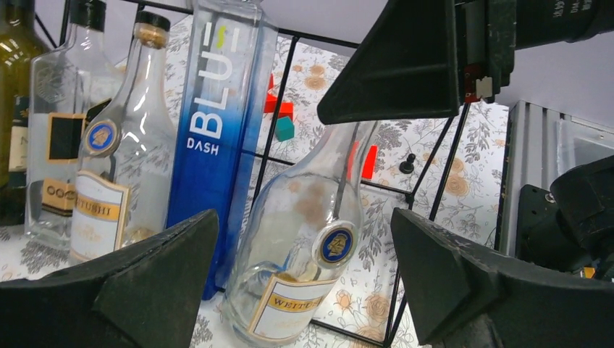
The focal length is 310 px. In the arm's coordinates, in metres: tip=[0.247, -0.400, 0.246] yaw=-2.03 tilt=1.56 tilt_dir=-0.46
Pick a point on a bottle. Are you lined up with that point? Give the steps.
Bottle: at (304, 239)
Going straight down, the gripper lands at: (297, 303)
Error right in the picture ≈ 0.003 m
Error up in the picture ≈ 0.034 m
Picture right, in the arm's axes = (cos(yaw), sin(yaw)) = (cos(-2.03), sin(-2.03)) = (-0.443, -0.896)
Picture up, in the arm's axes = (-sin(yaw), cos(yaw)) = (0.896, -0.443)
Move = error right * picture right + error up * picture up = 0.003 * (-0.443, -0.896) + 0.034 * (0.896, -0.443) = (0.029, -0.018) m
Target = tip + move = (0.247, -0.400) + (0.029, -0.018) = (0.276, -0.418) m
Length of the move = sqrt(0.029^2 + (-0.018)^2) = 0.034 m
Lined up (within 0.02 m)? 0.034 >= 0.02, so no
